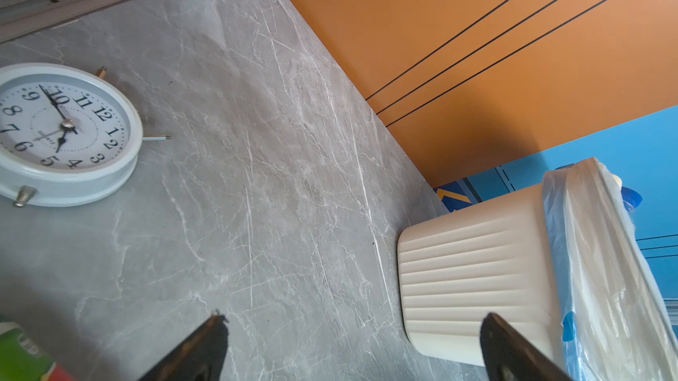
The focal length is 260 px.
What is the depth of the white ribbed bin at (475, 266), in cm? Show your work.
Real size ≈ 21.3 cm
Opposite edges: (401, 297), (553, 275)
Apparent size = √((553 − 401)² + (297 − 275)²) = 154 px
Depth = focal length × real size / apparent size = 260 × 21.3 / 154 = 36.0 cm
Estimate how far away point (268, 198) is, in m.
0.32
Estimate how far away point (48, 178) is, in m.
0.16
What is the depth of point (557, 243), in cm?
28.6
